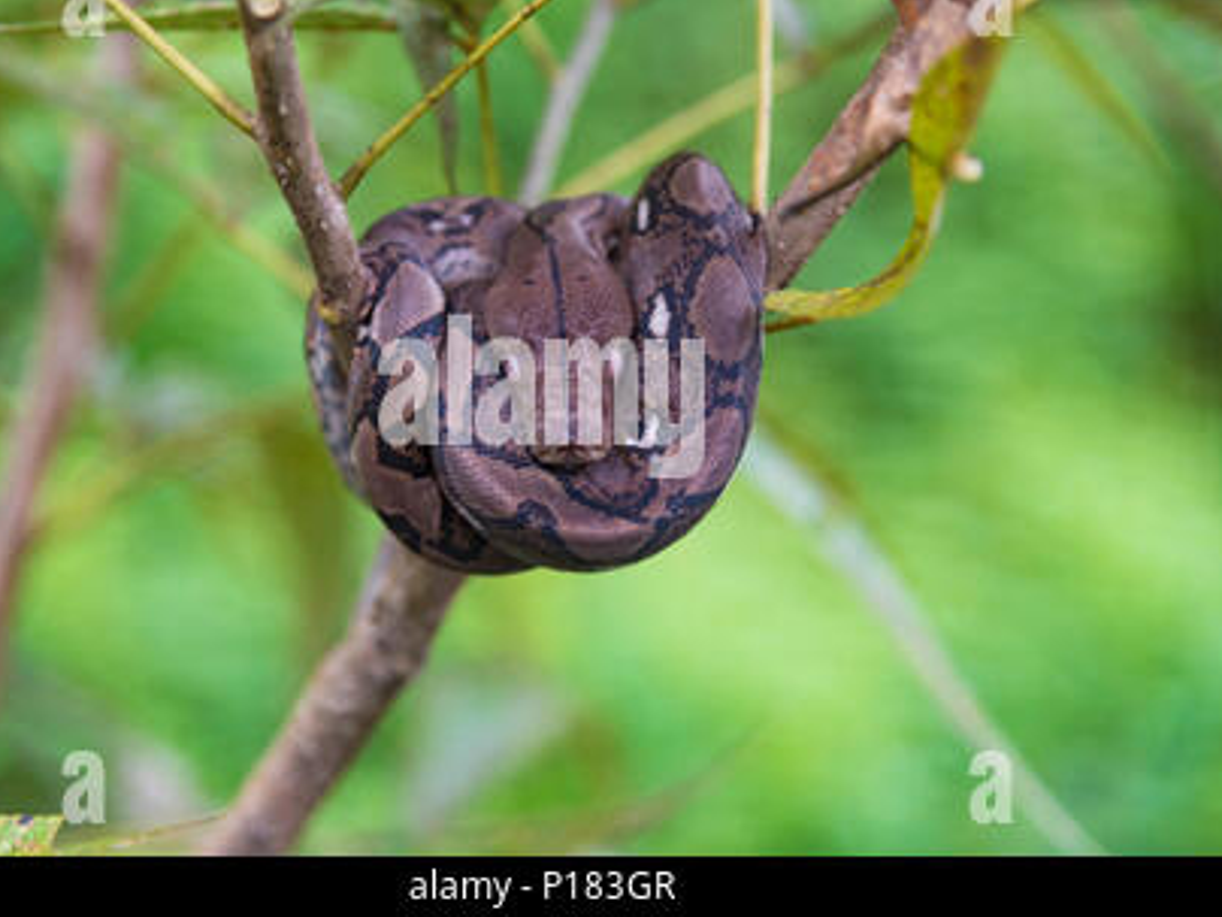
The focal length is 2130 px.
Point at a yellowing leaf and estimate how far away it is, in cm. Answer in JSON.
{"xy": [927, 183], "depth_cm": 50.1}
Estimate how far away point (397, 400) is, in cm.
62.5
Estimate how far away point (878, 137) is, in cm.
52.2
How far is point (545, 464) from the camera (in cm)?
64.9
